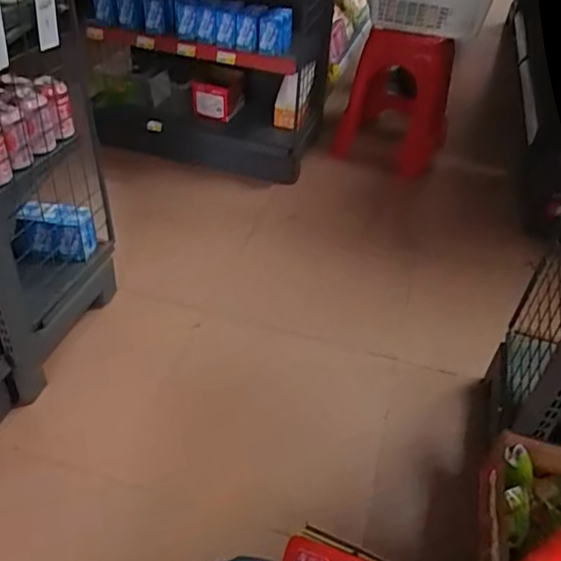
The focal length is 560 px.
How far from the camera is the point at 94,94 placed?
5.858 feet

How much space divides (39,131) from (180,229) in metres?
0.589

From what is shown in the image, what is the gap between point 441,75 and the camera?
1.750 m

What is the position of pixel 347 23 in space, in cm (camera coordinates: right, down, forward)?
(29.2, -111.9, 244.9)

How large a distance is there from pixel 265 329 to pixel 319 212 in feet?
1.461

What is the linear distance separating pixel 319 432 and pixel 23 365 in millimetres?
647

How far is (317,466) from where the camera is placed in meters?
1.243

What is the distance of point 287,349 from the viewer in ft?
4.504

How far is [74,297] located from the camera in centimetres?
123.8

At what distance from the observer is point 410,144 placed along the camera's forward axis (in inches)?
71.83

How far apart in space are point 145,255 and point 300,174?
604mm

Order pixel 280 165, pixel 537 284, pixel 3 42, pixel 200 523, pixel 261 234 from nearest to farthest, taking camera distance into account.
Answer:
1. pixel 3 42
2. pixel 200 523
3. pixel 537 284
4. pixel 261 234
5. pixel 280 165

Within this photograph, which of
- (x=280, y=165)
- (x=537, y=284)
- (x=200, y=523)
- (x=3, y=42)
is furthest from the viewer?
(x=280, y=165)

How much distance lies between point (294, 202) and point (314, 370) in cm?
57.7

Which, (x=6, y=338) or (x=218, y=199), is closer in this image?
(x=6, y=338)

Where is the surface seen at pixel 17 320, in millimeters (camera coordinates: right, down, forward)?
(-503, 76, 1075)

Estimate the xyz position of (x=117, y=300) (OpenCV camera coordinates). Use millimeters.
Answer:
(-395, 49, 1361)

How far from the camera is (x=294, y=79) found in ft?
5.451

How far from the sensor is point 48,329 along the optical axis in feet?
3.807

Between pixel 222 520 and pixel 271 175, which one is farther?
pixel 271 175

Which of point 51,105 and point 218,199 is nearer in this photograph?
point 51,105

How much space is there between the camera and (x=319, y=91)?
6.486 ft

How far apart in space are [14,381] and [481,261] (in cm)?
125.5
